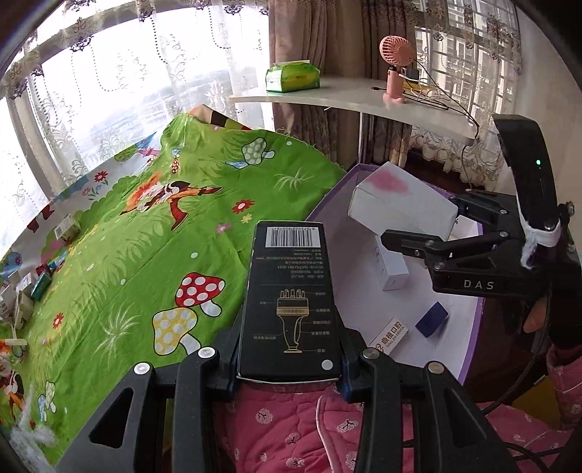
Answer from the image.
**Question:** Is the surface at 423,168 nearer to the point the photo was taken from than the surface at 429,121?
**Answer:** no

**Question:** Is the surface at 338,336 nearer to the point the photo was taken from than the surface at 326,170?
**Answer:** yes

**Question:** Is the surface at 229,189 nearer to the point the photo was taken from than the surface at 385,276?
**Answer:** no

**Question:** How far away does the surface at 317,188 sit from the point where this was shot (millimeters)?
**Answer:** approximately 337 mm

**Question:** How far apart are the surface at 317,188 and the surface at 338,336 in real space, point to point (millimeters)?
**Answer:** approximately 287 mm

**Question:** Give me the direct distance from the surface at 229,189 to the surface at 385,276. Measure in millimeters.
**Answer:** approximately 293 mm

**Question:** Estimate the distance that separates the surface at 429,121 and the surface at 423,168. Measure in millimeters.
**Answer:** approximately 1310 mm

